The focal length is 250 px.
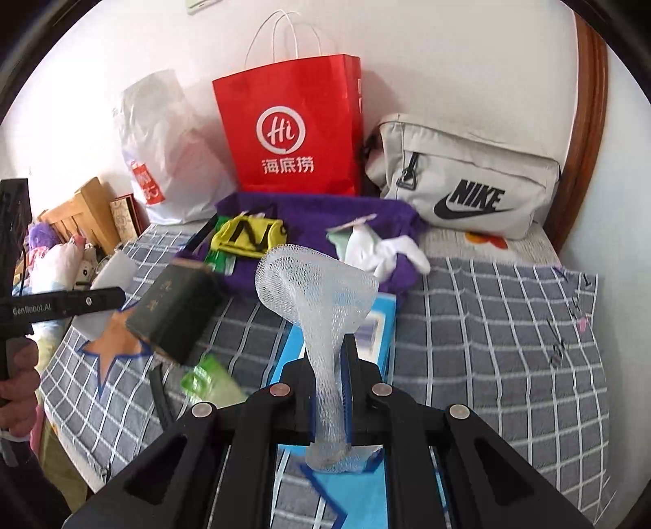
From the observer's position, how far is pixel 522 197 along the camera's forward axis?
30.8 centimetres

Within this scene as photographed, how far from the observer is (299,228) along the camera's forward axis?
40.9 centimetres

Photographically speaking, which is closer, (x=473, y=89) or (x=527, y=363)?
(x=527, y=363)

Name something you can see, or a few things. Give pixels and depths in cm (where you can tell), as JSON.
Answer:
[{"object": "green plastic packet", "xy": [208, 379], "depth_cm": 21.6}, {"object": "white foam net sleeve", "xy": [317, 293]}]

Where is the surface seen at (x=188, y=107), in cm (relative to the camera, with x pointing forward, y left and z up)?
(33.3, 26.7, 31.8)

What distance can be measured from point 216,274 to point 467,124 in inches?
20.25

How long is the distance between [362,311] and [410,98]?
0.44 meters

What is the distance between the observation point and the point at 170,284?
26.4cm

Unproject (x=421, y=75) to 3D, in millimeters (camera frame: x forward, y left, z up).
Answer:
(327, -166, 370)

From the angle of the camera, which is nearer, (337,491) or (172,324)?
(337,491)

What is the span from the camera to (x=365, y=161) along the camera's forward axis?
42.1 cm

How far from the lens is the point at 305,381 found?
0.283 ft

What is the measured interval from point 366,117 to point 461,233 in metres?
0.28

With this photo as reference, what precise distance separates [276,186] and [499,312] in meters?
0.42

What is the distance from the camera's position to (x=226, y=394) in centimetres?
20.5

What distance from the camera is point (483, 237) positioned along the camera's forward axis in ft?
1.23

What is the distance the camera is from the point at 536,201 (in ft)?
1.00

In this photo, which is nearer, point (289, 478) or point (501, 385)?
point (289, 478)
